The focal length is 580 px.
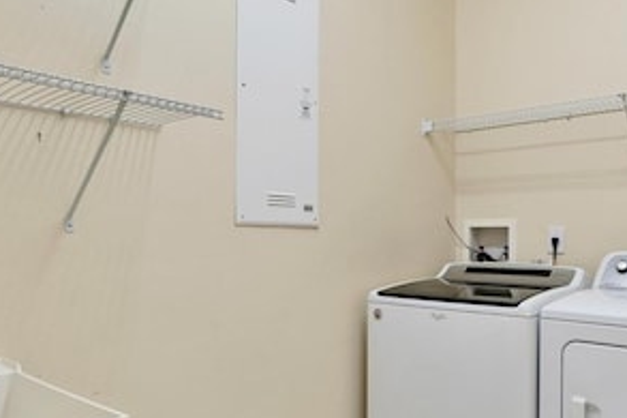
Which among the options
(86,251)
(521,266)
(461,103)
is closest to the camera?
(86,251)

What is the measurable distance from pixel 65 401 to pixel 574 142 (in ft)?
7.37

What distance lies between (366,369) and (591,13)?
5.99 feet

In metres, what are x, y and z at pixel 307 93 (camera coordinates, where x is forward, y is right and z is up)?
(2.19, -0.02, 0.43)

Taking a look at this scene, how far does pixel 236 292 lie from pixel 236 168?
0.41 m

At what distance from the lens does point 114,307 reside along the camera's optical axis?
64.3 inches

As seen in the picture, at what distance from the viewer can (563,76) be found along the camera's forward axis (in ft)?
8.43

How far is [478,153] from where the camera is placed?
2.85m

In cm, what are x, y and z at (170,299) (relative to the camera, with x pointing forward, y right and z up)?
(176, -43, -27)

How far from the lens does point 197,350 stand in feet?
5.98

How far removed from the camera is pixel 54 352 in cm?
151

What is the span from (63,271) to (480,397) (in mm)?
1371

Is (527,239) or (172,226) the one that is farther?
(527,239)

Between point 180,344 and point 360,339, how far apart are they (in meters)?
0.88

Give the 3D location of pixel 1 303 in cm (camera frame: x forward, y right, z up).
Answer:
(142, -74, -23)

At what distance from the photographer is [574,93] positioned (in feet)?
8.31

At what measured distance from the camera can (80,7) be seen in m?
1.60

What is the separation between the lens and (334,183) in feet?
7.52

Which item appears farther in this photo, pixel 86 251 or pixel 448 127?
pixel 448 127

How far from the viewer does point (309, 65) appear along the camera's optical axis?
7.25 feet

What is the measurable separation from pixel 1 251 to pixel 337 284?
4.01 feet

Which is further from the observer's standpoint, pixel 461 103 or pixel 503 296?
pixel 461 103

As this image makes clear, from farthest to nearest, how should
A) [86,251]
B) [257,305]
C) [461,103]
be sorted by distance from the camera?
[461,103] → [257,305] → [86,251]
